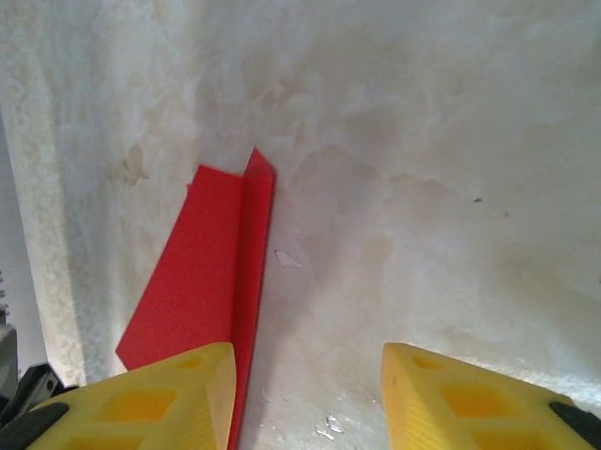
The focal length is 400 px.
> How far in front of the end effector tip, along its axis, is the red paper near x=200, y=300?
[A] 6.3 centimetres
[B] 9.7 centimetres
[B] 9.7 centimetres
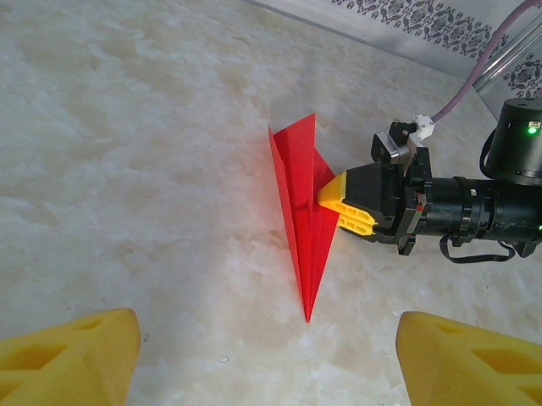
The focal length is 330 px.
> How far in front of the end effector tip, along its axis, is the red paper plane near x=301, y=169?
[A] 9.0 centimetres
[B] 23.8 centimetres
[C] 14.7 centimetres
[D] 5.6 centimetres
[B] 23.8 centimetres
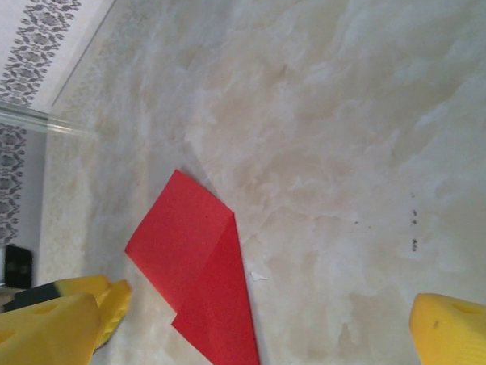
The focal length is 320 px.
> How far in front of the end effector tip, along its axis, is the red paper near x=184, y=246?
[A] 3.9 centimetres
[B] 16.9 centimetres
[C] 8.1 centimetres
[B] 16.9 centimetres
